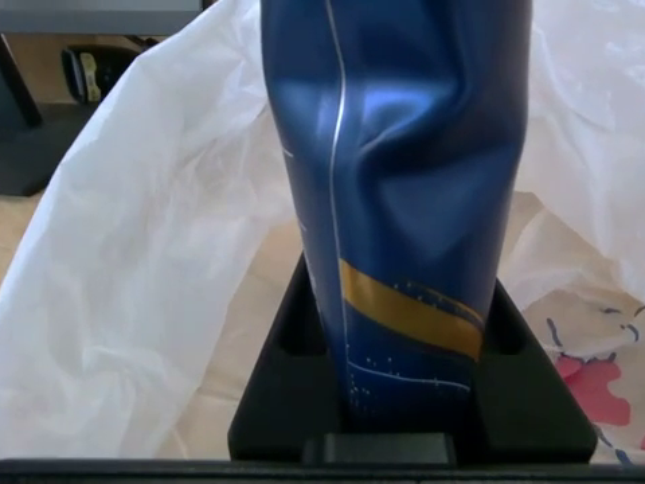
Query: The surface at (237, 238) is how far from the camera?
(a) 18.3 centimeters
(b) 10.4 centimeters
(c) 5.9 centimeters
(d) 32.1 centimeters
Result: (a)
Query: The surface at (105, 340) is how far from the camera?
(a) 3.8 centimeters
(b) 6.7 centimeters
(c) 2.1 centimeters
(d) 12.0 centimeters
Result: (d)
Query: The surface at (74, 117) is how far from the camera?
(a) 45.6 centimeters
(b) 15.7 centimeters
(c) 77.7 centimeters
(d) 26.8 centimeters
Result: (a)
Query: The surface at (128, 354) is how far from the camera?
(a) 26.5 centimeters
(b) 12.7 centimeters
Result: (b)
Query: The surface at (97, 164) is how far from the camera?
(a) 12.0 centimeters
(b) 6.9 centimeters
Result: (a)
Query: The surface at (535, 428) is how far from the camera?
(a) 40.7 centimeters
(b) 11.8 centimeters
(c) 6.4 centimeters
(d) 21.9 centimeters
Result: (c)
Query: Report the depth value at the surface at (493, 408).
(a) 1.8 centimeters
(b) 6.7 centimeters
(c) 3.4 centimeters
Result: (b)
